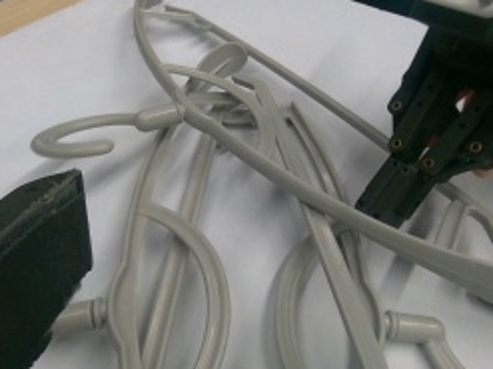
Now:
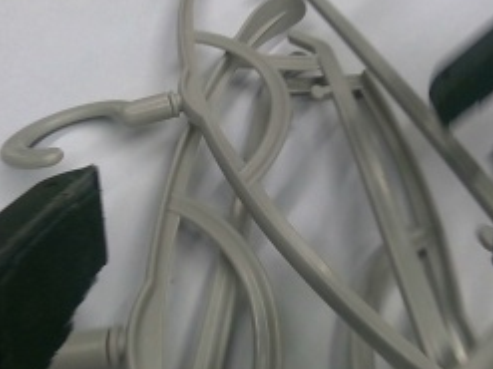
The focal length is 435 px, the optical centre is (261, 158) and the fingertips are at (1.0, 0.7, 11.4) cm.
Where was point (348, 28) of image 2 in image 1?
[283, 69]
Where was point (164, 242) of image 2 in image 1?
[135, 236]
